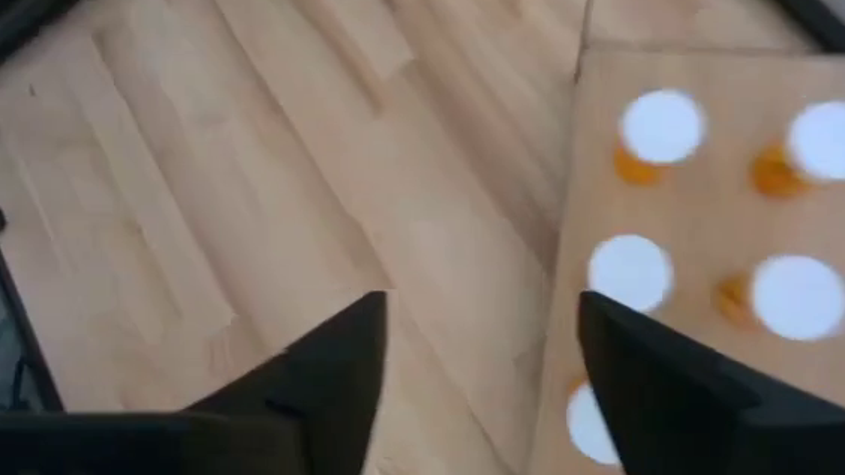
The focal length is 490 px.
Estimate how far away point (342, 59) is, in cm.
45.3
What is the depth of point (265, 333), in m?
0.425
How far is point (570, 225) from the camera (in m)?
0.344
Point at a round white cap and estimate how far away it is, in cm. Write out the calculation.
Pixel: (838, 138)
Edges: (836, 102), (836, 180)
Size in pixels = 180 - 102 = 78 px
True size ≈ 4.3 cm
Distance from the camera = focal length × true size / size in pixels = 490 × 4.3 / 78 = 27.0 cm
